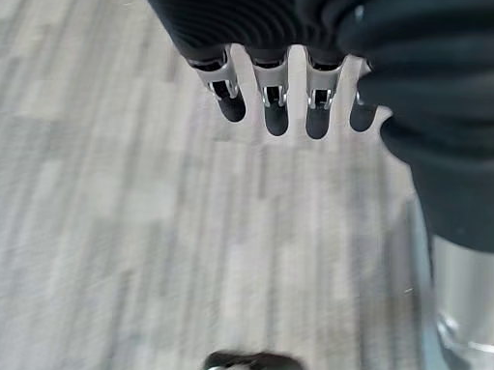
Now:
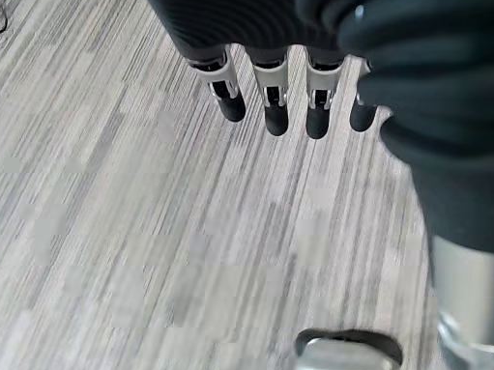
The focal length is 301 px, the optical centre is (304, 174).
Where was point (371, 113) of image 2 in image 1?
on the gripper
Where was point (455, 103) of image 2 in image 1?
on the gripper
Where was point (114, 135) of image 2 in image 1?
out of view
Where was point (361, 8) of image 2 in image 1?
on the gripper
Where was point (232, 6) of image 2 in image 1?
on the gripper
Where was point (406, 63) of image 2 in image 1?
on the gripper
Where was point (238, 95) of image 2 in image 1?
on the gripper
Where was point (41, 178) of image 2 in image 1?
out of view
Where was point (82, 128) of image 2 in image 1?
out of view
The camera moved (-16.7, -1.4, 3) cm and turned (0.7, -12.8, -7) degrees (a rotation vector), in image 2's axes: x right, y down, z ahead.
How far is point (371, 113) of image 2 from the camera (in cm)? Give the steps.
In image 1: it moves with the camera, so can't triangulate
Depth by eye: about 15.8 cm
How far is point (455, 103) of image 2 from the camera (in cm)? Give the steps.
In image 1: it moves with the camera, so can't triangulate
Depth by eye: about 6.1 cm
